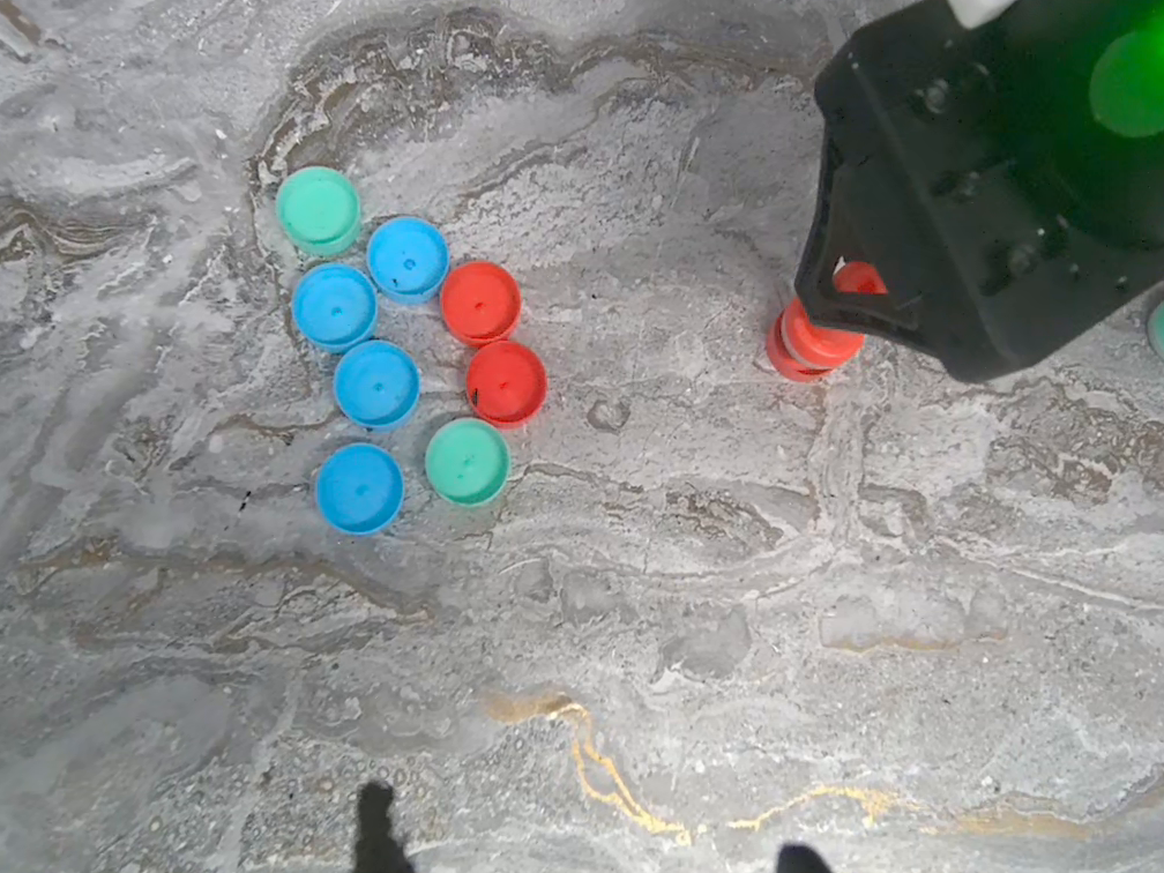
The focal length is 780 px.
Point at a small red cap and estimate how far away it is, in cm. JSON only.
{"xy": [507, 380], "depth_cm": 25.2}
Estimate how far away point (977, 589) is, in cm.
27.0
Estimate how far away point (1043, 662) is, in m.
0.268
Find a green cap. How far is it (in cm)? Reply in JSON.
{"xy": [322, 216], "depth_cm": 25.5}
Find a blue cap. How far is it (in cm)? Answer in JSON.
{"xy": [407, 254], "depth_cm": 25.8}
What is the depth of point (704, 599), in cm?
25.4
